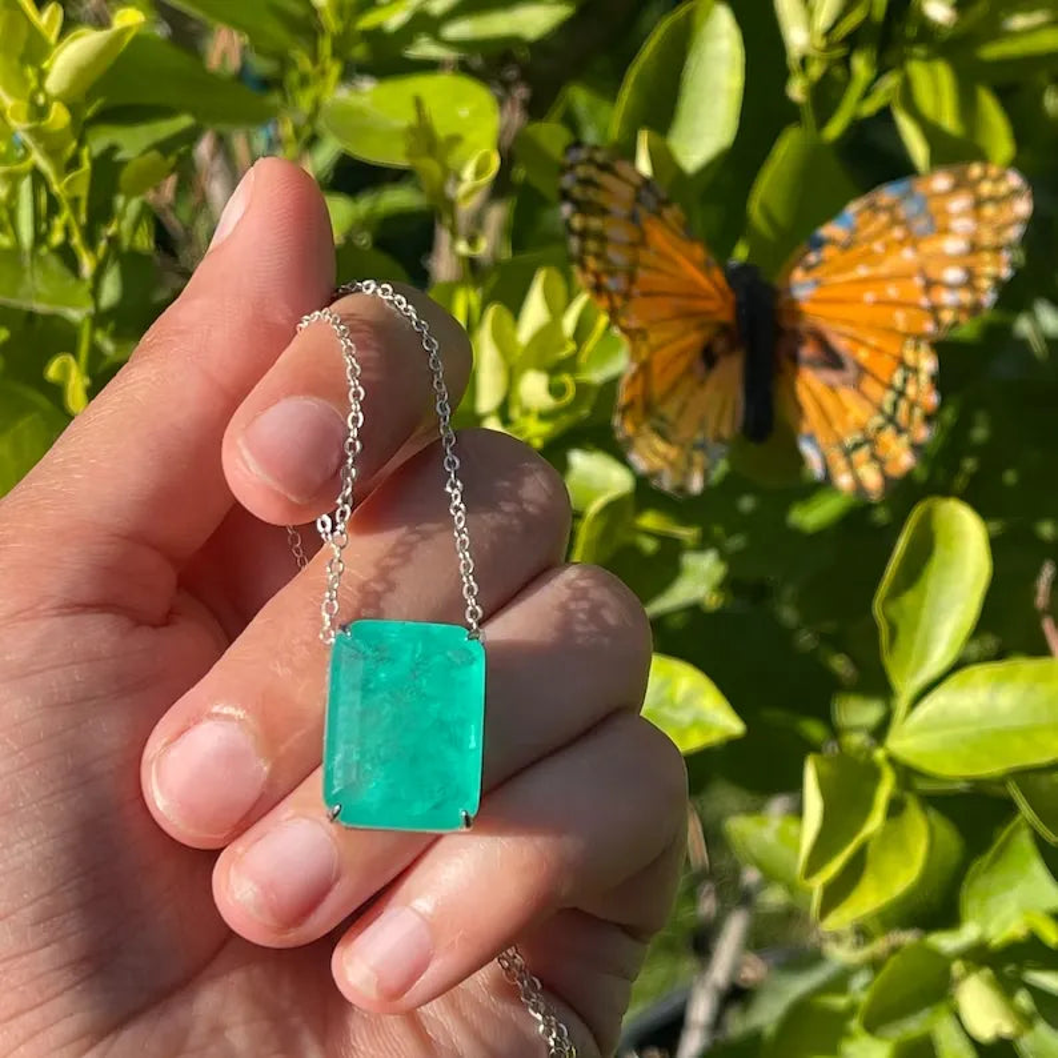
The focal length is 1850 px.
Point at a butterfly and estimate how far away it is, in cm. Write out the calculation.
Pixel: (788, 324)
Opposite edges: (624, 332), (992, 300)
Apparent span = √((992 − 624)² + (332 − 300)²) = 369 px
Actual span ≈ 6.5 cm
Distance from the camera = focal length × actual span / apparent span = 1850 × 6.5 / 369 = 32.6 cm
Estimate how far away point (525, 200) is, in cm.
33.3
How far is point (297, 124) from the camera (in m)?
0.319
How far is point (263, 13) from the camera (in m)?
0.292
